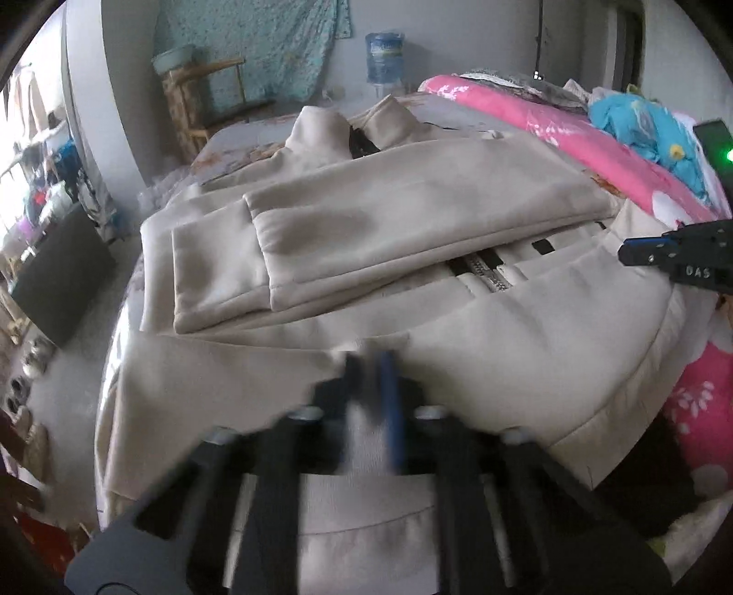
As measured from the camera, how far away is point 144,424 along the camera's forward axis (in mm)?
93

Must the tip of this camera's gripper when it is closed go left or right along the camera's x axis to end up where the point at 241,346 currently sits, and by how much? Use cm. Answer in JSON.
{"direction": "left", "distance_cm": 6.4}

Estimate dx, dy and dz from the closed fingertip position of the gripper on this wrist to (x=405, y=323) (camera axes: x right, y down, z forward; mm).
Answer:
(19, -19, 10)

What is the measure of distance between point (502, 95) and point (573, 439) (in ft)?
2.35

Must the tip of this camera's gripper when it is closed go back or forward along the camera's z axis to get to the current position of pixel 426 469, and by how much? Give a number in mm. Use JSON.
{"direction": "back", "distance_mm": 63}

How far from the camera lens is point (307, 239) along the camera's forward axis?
175mm

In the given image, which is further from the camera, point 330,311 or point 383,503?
point 330,311

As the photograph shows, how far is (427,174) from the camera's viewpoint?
0.24 meters

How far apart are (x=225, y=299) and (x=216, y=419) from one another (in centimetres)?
6.8

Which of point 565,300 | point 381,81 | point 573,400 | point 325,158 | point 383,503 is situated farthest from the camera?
point 381,81

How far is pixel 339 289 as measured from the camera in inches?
5.88

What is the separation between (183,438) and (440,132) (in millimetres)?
419

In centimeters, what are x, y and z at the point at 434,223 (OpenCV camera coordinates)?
(4.3, -4.6, 18.0)

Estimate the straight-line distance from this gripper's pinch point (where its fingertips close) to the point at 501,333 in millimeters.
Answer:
69

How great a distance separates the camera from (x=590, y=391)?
4.13 inches

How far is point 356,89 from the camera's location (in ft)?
5.24

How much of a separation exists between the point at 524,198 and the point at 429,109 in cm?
42.4

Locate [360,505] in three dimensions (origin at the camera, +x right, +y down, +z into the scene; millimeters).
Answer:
(-3, 79, 82)

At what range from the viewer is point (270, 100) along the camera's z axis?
3.547 feet

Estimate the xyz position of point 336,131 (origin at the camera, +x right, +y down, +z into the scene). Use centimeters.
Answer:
(-3.7, -18.8, 28.8)

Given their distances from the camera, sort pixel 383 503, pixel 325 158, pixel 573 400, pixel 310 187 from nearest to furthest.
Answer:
pixel 383 503 → pixel 573 400 → pixel 310 187 → pixel 325 158

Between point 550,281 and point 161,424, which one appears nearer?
point 161,424

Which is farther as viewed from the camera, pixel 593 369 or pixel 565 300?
pixel 565 300

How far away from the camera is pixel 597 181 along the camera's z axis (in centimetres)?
25.7

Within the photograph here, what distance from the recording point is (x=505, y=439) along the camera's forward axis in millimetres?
68

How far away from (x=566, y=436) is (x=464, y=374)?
6.1cm

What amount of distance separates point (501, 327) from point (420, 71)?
2.19 metres
